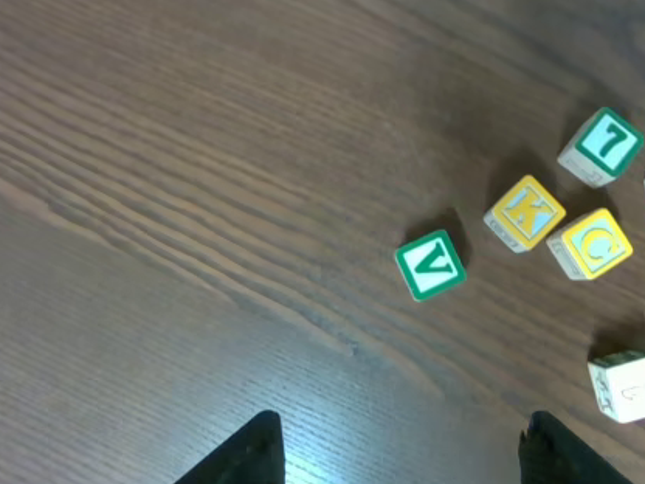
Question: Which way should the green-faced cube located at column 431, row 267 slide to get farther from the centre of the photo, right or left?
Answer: Right

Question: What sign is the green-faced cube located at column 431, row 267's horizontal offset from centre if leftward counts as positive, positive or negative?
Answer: Negative

